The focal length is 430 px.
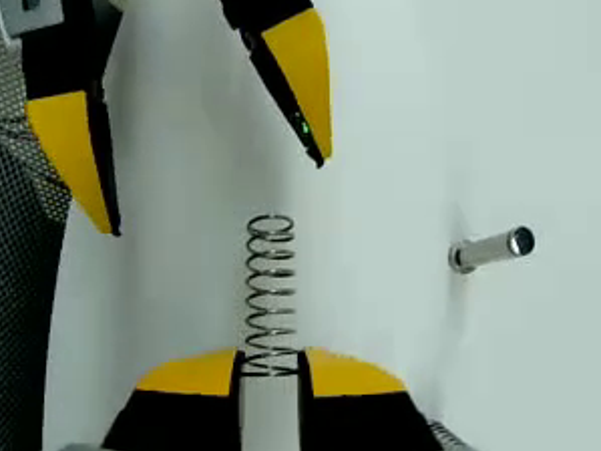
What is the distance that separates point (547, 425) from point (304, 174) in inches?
7.82

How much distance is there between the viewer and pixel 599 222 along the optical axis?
0.693ft

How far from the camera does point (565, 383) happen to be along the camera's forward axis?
19.5 centimetres

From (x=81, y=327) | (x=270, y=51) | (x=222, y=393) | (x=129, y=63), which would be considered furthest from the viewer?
(x=129, y=63)

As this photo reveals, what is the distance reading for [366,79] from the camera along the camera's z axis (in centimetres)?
22.0

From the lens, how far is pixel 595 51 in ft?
0.763

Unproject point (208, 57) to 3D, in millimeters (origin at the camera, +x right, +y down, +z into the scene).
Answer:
(-52, -93, 219)

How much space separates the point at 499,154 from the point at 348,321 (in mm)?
121

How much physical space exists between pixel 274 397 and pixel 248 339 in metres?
0.033

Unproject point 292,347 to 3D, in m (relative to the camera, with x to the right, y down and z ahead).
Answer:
(-0.003, 0.058, 0.195)

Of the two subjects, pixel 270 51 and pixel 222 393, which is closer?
pixel 222 393

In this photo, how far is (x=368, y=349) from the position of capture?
0.196m

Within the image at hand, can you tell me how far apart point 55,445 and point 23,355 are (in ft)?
0.191

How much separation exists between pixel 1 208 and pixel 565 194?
31.8 centimetres

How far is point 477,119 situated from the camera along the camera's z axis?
218 mm

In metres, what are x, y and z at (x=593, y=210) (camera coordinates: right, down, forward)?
(0.177, -0.001, 0.212)

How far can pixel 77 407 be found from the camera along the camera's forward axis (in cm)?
18.4

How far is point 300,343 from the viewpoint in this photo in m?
0.195

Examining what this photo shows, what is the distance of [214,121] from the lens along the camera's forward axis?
21.3 centimetres

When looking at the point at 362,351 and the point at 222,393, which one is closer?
the point at 222,393

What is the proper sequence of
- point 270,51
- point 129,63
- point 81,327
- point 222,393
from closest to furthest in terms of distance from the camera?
point 222,393 → point 270,51 → point 81,327 → point 129,63

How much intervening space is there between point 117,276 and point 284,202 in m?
0.091
